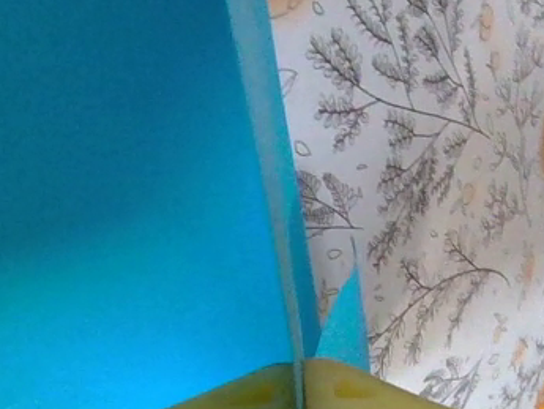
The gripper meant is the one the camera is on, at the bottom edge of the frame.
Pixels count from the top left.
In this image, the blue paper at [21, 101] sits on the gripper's left.
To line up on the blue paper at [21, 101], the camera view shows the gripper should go up.
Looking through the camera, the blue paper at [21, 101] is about 9 cm away.
